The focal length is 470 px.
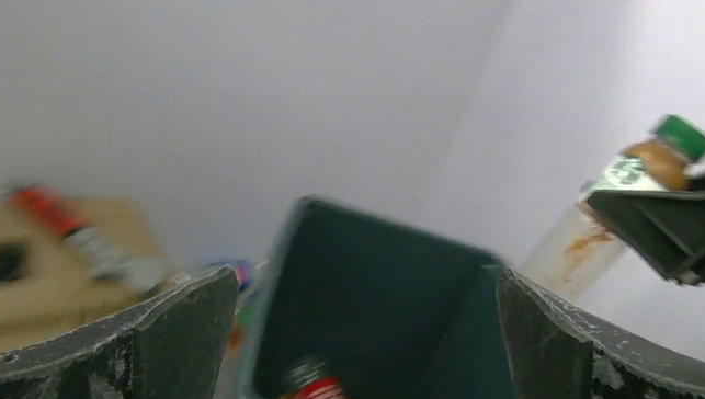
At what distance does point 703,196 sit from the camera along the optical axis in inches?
11.84

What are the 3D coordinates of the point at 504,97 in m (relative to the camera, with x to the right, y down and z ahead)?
(0.324, -0.217, 0.992)

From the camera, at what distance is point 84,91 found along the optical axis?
63.6 cm

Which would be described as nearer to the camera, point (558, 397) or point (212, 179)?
point (558, 397)

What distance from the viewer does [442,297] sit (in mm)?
601

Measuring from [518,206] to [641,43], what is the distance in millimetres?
369

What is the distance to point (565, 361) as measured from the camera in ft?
0.29

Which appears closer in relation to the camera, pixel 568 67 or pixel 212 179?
pixel 212 179

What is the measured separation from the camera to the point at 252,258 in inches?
37.06

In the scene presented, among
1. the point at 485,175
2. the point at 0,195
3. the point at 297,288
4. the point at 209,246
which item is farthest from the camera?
the point at 485,175

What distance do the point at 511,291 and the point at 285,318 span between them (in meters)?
0.52

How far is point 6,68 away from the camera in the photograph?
0.58 m

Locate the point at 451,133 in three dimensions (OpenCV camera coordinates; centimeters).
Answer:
(22.5, -14.9, 106.4)

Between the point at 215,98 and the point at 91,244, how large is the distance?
0.29 meters

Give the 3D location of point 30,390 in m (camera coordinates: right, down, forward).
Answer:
(-0.043, 0.026, 0.065)

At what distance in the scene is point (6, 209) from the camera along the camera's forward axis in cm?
56.7

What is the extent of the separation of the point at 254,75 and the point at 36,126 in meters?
0.29

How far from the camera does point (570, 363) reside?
85 mm

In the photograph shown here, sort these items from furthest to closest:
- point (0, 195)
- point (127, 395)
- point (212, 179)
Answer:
point (212, 179), point (0, 195), point (127, 395)

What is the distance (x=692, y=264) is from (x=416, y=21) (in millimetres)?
670

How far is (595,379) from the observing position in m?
0.07

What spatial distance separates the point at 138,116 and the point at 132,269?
26.1 centimetres

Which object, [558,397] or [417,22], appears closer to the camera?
[558,397]
